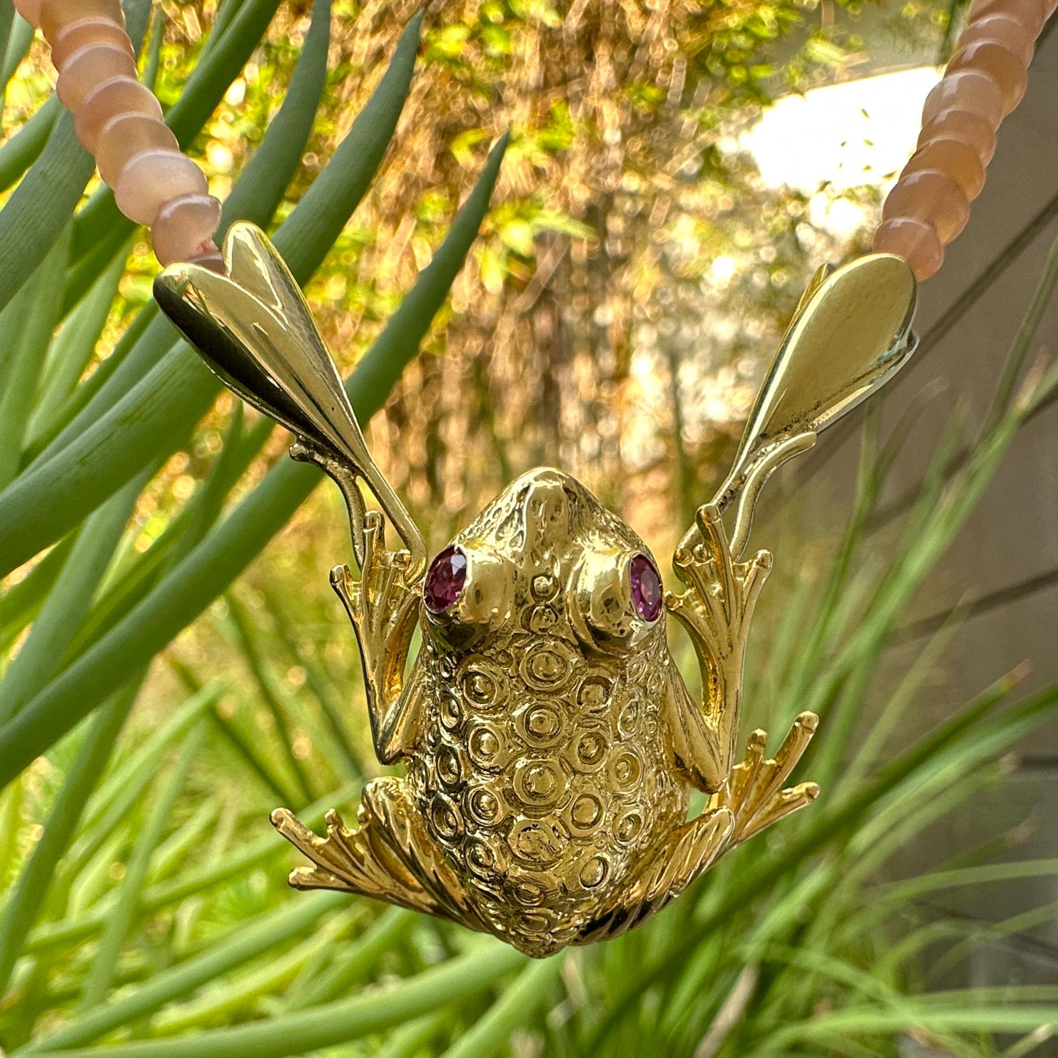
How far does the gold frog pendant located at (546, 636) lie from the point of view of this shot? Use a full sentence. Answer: From the viewpoint of this photo, the gold frog pendant located at (546, 636) is 11.7 cm away.
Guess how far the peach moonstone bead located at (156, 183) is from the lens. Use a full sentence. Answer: The range from the camera to the peach moonstone bead located at (156, 183) is 12.4 cm.
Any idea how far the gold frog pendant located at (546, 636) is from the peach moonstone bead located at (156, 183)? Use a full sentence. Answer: In the real scene, the gold frog pendant located at (546, 636) and the peach moonstone bead located at (156, 183) are separated by 4.8 cm, point to point.
